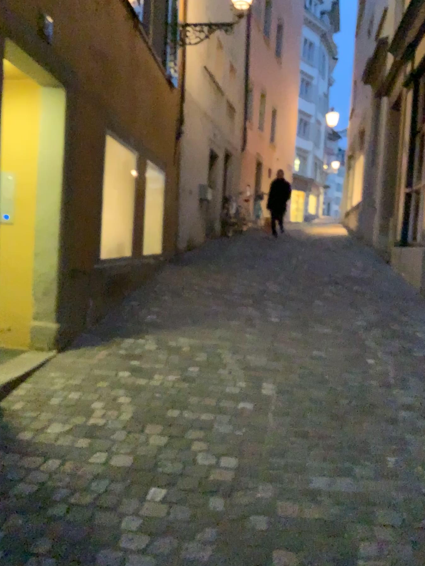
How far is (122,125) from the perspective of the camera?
16.2 feet

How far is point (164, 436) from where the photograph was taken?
2.53 meters

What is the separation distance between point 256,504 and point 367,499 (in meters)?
0.44

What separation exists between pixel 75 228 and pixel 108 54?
1.65 meters

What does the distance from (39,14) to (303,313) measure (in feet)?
10.9

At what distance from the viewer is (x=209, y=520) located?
6.31 ft

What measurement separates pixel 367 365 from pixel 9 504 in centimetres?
244

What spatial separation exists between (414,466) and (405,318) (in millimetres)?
2752

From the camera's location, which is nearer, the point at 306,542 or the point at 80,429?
the point at 306,542

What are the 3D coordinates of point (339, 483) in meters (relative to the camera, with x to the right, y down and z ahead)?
(0.53, 0.84, 2.16)

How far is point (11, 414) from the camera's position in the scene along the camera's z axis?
2.73 metres

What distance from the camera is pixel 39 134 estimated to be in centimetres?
382

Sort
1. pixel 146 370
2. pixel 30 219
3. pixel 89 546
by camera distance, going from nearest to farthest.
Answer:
pixel 89 546, pixel 146 370, pixel 30 219

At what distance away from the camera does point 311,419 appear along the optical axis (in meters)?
2.75

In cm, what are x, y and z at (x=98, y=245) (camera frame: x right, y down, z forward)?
(-101, -33, 449)

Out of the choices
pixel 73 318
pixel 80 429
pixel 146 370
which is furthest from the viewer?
pixel 73 318

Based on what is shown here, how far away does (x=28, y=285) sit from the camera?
356 centimetres

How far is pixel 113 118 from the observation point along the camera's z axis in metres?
4.68

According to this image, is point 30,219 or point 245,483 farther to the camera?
point 30,219

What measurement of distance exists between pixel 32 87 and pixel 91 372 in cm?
211

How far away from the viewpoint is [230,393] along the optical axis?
3064 mm

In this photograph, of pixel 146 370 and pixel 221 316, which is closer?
pixel 146 370

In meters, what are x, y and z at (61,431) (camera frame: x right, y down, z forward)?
(-0.76, 0.74, 2.56)
